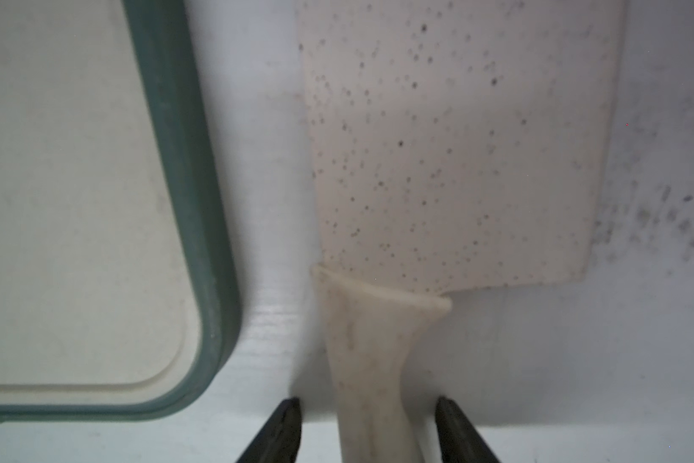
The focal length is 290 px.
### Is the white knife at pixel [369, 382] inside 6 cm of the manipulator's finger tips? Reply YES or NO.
YES.

